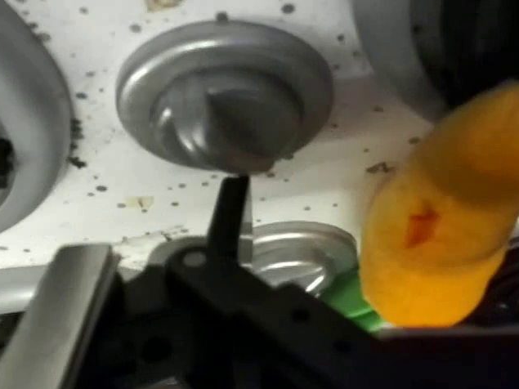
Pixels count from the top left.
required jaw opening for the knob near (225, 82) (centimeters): 5.1
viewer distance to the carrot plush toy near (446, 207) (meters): 0.136
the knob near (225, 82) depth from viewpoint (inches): 5.4
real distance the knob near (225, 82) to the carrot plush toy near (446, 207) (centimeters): 5.8
